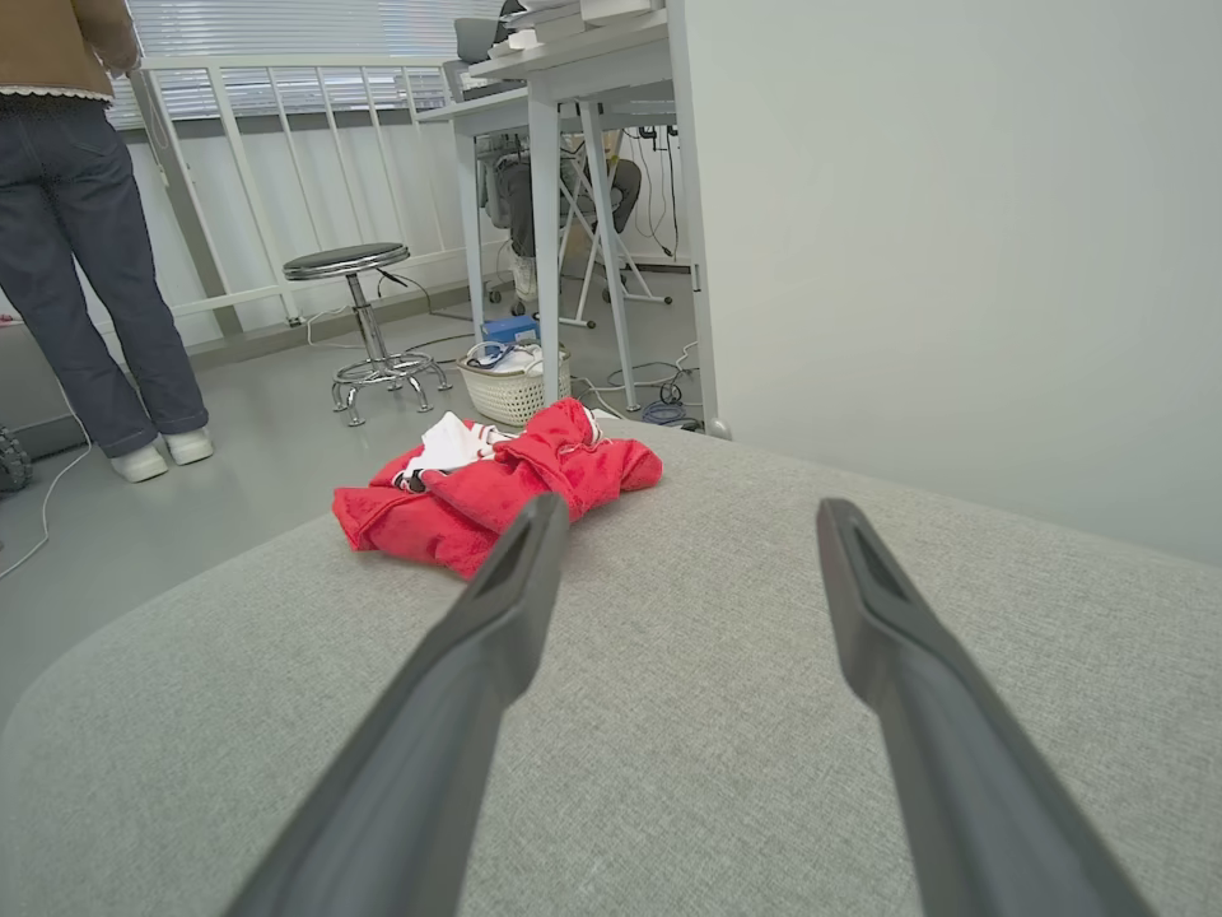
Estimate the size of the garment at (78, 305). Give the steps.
Physical size ≈ 78.9 cm
Endpoints: (8, 96), (128, 451)
Size in pixels = √((128 − 8)² + (451 − 96)²) = 375 px
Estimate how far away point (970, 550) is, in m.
0.357
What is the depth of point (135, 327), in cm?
145.2
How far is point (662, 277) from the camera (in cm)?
317.2
